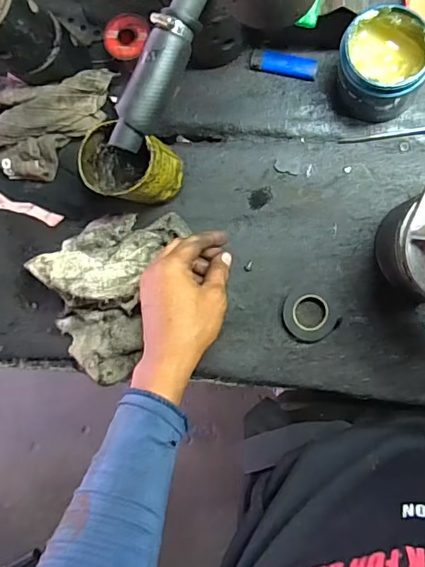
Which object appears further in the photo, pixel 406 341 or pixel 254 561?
pixel 406 341

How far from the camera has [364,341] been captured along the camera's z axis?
20.46 inches

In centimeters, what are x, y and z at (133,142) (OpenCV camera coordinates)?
(-5.5, -10.1, 32.8)

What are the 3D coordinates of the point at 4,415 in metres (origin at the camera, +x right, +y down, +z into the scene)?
(-0.601, 0.373, 1.585)

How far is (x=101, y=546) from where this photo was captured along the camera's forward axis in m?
0.388

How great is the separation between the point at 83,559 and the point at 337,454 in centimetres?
19.8

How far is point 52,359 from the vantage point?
0.628m

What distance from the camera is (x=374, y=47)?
43.1cm

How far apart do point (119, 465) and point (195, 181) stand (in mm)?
309

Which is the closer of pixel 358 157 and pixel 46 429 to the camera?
pixel 358 157

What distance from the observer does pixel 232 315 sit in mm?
555

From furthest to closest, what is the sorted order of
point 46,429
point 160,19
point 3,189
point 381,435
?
point 46,429 > point 3,189 > point 381,435 > point 160,19

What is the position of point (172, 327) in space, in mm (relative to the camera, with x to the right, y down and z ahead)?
(-32, 35, 435)

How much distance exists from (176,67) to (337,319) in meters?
0.330

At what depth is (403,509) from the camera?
0.300m

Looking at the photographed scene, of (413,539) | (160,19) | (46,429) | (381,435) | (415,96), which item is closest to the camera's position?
(413,539)

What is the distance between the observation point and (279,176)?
52.9 cm

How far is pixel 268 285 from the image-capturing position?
1.793ft

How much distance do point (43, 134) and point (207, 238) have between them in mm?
246

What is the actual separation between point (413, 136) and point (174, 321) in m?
0.337

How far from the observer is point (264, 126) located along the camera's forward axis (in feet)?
1.740

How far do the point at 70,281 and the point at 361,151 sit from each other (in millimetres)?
350
